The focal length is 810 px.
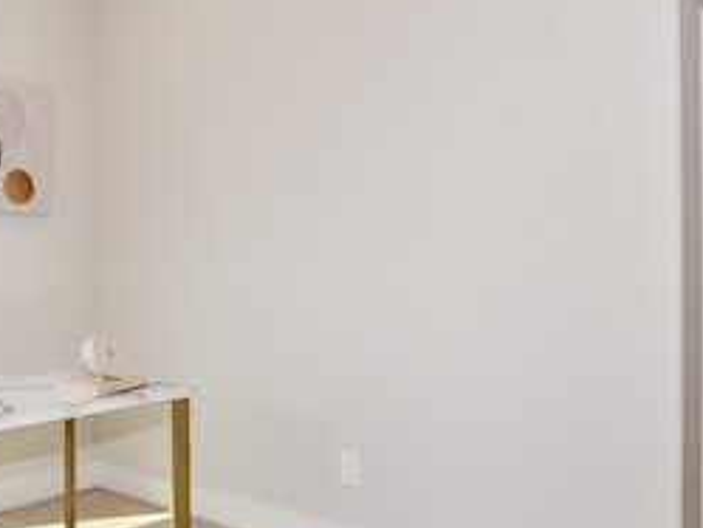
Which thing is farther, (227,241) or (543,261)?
(227,241)

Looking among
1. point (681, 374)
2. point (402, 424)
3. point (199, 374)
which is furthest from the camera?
point (199, 374)

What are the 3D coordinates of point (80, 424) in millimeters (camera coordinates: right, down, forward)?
(-1356, 814, 3895)

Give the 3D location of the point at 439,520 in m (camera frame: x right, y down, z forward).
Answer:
(0.26, 0.87, 2.95)

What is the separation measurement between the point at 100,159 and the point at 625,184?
242cm

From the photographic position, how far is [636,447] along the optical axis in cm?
263

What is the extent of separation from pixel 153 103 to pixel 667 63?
2.11 metres

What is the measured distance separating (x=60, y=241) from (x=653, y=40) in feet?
8.48

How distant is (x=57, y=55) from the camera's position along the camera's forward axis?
148 inches

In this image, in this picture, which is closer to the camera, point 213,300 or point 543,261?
point 543,261

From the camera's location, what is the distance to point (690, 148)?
262 centimetres

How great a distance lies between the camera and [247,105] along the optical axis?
3410 millimetres

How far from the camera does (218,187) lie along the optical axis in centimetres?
350

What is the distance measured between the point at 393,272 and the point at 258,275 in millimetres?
626

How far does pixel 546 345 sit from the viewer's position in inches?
109

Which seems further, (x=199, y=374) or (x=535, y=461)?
(x=199, y=374)

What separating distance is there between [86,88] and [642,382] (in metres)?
2.77

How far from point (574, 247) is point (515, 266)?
187 mm

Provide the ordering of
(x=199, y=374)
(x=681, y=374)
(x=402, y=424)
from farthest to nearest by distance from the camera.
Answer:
(x=199, y=374) → (x=402, y=424) → (x=681, y=374)

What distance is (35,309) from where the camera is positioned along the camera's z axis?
3656mm

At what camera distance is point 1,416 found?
1.86 m

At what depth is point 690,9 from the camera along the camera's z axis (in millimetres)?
2659

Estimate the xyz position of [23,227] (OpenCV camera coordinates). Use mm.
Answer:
(-1541, -173, 3604)
